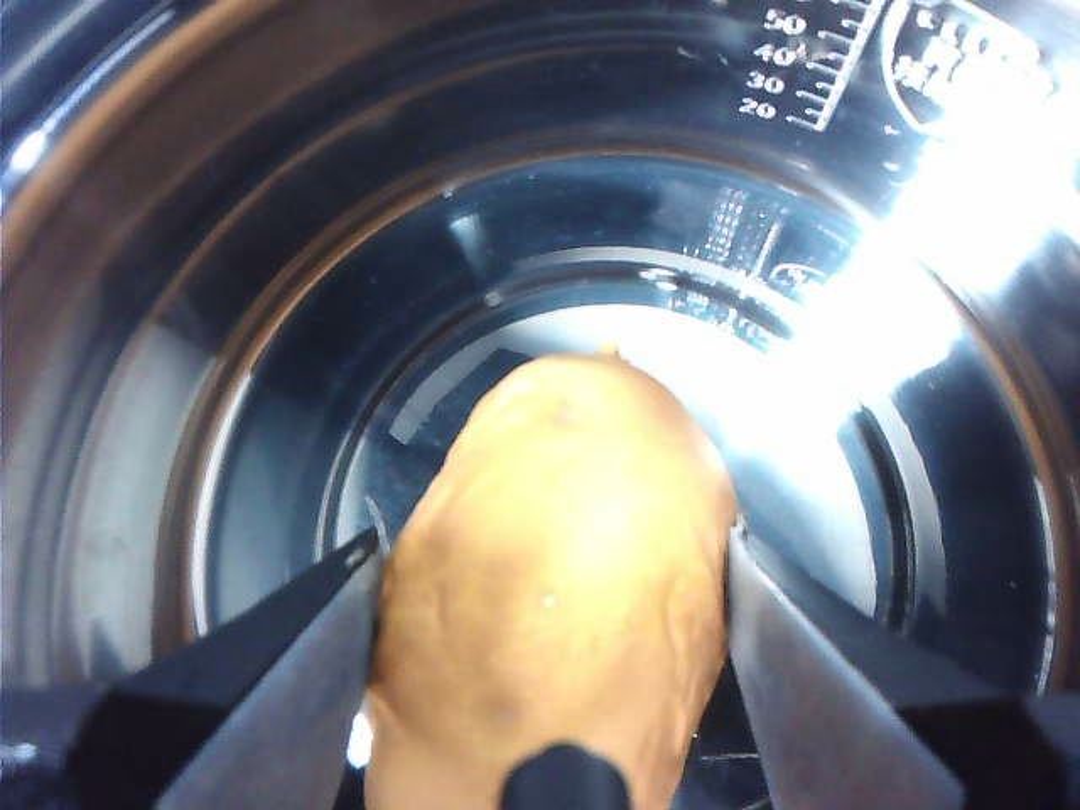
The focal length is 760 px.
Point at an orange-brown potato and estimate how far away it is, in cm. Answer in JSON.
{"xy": [552, 608], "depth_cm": 10.9}
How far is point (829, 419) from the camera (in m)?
0.178
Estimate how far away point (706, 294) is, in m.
0.177
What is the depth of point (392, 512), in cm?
17.6
